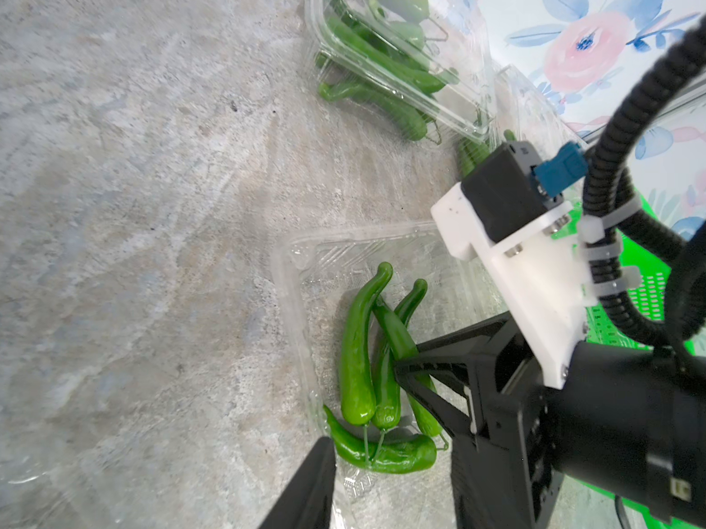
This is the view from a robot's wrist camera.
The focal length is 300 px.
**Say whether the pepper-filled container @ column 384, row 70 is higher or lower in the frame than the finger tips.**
higher

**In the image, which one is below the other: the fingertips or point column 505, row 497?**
point column 505, row 497

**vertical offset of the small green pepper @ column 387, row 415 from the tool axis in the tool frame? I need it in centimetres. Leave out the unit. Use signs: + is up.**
-7.2

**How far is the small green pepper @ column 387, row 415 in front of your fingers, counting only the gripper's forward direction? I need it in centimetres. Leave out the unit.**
7.1

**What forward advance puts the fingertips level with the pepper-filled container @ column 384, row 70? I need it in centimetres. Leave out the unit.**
18.3

